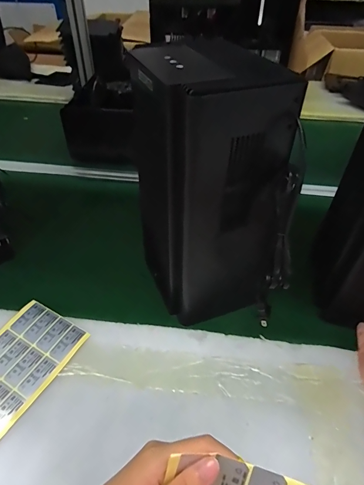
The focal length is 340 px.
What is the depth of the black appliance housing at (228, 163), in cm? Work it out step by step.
Edges: (199, 36), (217, 316)
Physical size ≈ 37.8 cm
Apparent size = √((217 − 199)² + (316 − 36)²) = 281 px
Depth = focal length × physical size / apparent size = 340 × 37.8 / 281 = 45.7 cm
